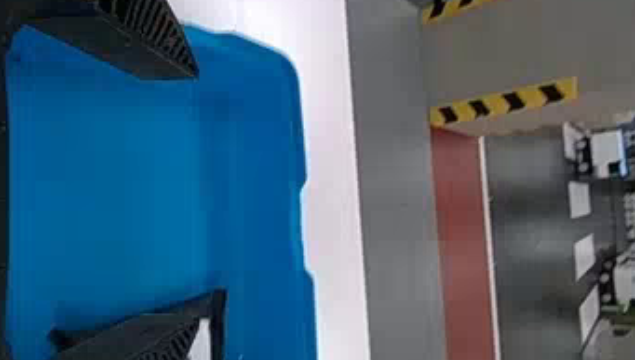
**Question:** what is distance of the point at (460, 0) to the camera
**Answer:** 229.3 cm

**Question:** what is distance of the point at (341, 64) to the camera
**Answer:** 57.2 cm

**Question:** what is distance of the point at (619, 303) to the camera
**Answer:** 681.7 cm

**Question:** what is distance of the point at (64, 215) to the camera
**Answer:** 28.7 cm

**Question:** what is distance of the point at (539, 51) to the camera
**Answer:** 198.8 cm

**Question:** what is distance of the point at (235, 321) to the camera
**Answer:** 38.7 cm

